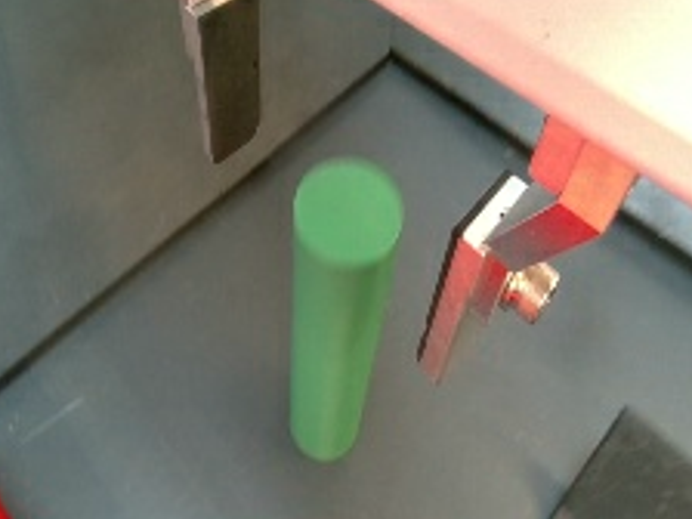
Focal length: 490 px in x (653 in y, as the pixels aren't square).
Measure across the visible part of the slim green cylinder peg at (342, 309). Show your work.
Real size ≈ 2.9 cm
Edges: (295, 308), (385, 310)
Size in the image = sqrt((385 - 295)^2 + (310 - 308)^2) = 90 px
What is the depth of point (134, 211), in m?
0.251
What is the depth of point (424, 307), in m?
0.254
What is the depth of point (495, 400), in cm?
23.1
